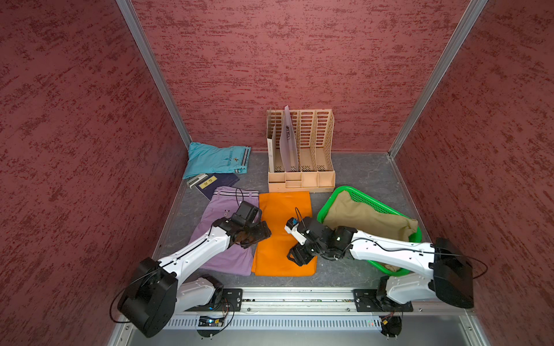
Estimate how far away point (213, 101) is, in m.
1.009
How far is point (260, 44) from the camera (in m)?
0.810
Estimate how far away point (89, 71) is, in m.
0.601
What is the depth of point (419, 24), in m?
0.766
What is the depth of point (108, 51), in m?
0.665
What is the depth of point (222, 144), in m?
1.226
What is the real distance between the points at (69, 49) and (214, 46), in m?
0.435
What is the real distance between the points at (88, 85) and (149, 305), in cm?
61.9
